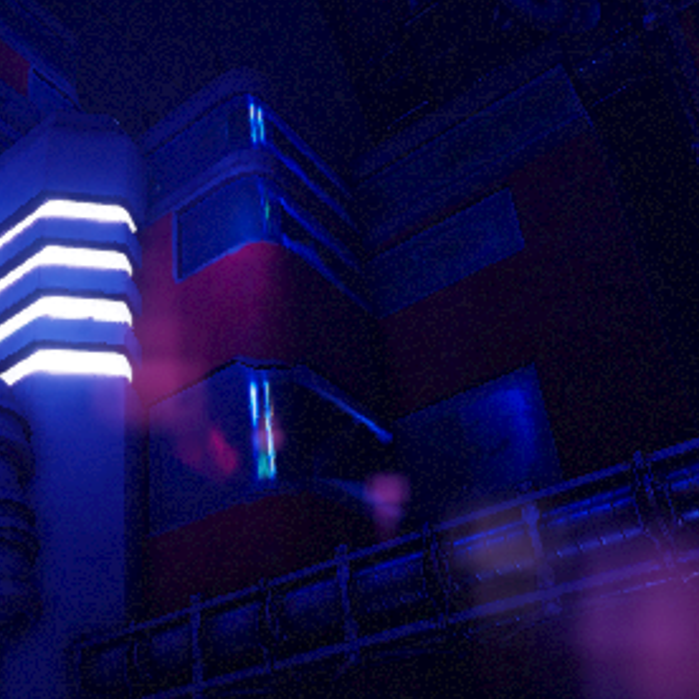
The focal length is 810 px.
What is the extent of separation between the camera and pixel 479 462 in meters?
30.6

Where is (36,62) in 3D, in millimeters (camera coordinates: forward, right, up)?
(49562, -18403, 16419)

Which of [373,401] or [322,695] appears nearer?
[322,695]

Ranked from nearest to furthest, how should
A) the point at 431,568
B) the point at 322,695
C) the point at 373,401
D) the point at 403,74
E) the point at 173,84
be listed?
the point at 431,568
the point at 322,695
the point at 373,401
the point at 403,74
the point at 173,84

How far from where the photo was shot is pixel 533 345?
31.2 m

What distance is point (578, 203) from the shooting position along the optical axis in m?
32.9

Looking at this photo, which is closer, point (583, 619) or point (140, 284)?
point (583, 619)

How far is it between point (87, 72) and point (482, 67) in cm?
3378

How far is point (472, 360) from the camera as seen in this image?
32.4m

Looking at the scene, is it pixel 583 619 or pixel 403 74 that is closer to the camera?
pixel 583 619

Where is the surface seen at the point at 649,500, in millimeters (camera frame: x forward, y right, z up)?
(16436, 6077, -3144)

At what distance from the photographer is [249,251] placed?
101 ft

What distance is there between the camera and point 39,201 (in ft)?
115

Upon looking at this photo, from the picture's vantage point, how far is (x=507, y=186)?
117ft

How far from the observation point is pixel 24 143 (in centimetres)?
3900

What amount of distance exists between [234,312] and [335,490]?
7.44 metres

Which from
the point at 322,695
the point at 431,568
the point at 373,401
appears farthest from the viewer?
the point at 373,401

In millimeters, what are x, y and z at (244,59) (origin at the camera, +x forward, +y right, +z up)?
(60611, -7586, 20019)

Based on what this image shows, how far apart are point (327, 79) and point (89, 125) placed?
77.7ft

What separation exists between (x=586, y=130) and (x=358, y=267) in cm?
1087

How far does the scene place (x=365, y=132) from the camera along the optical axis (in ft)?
186

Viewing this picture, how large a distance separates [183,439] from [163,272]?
7.83 m

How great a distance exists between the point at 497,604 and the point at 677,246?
1551 inches
